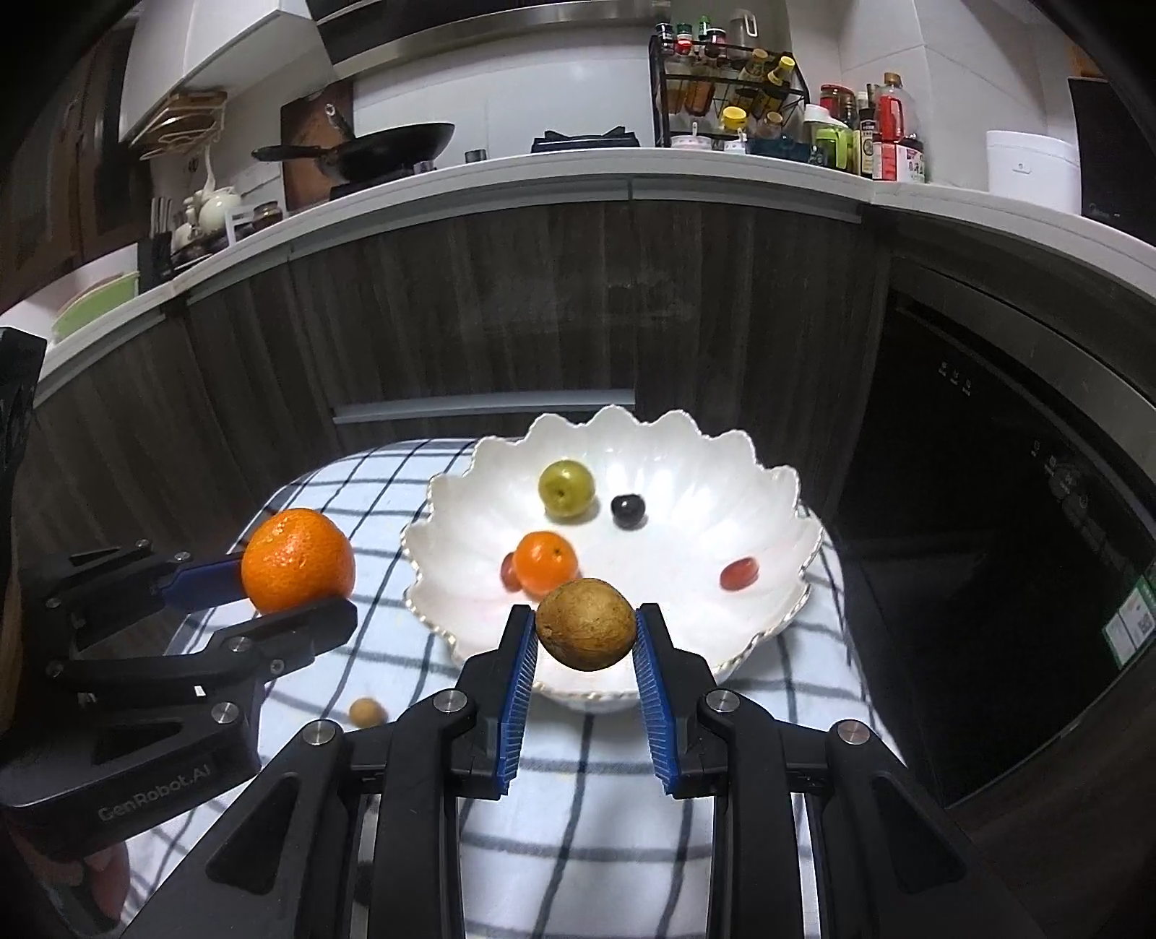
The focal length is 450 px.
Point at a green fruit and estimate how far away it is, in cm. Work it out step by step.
Position in the image: (563, 484)
Edges: (555, 463), (579, 515)
Span in pixels = sqrt((579 - 555)**2 + (515 - 463)**2) = 57 px
Actual span ~ 4.7 cm
Distance from the camera = focal length * actual span / span in pixels = 450 * 4.7 / 57 = 37.1 cm
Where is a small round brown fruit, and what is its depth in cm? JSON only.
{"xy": [587, 627], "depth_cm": 10.5}
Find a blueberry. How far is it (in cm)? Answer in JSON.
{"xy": [628, 510], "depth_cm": 36.1}
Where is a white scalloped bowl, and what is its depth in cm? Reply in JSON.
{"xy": [716, 510], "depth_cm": 35.8}
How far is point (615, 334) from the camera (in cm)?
65.5
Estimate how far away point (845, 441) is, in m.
0.710
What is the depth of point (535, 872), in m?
0.169
